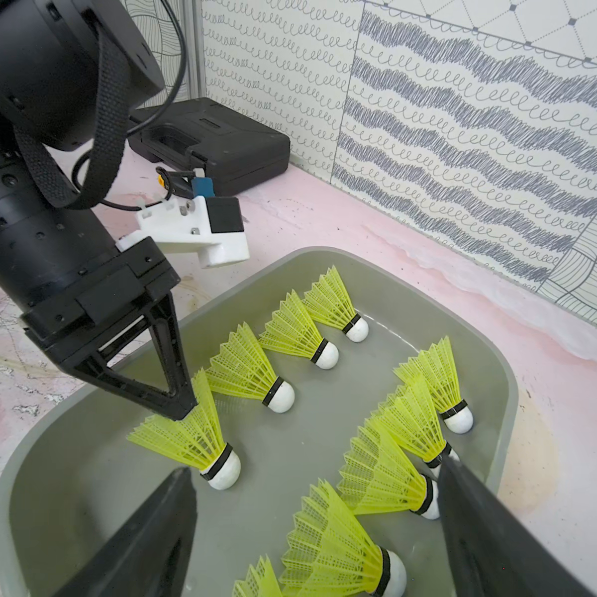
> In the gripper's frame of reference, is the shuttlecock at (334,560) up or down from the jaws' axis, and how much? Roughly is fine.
down by 5 in
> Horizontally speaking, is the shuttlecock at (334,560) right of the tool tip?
yes
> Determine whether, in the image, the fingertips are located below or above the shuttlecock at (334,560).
above
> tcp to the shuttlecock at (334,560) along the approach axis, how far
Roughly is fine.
about 2 in
